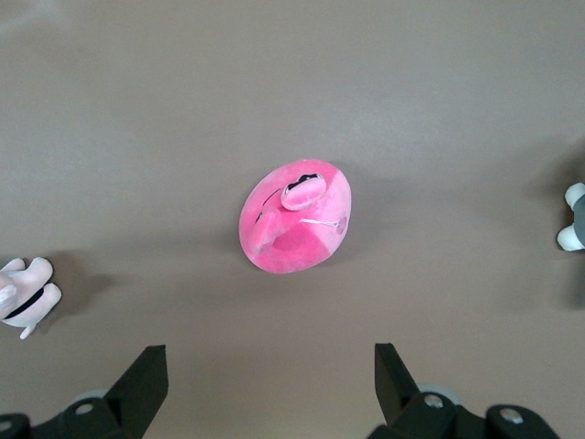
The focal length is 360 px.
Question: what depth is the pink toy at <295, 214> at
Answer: ~0.449 m

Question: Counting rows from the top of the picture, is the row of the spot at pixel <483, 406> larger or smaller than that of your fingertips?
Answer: larger

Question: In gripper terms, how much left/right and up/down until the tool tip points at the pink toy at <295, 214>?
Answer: 0.015 m right and 0.034 m up

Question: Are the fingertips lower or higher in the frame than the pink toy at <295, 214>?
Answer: lower

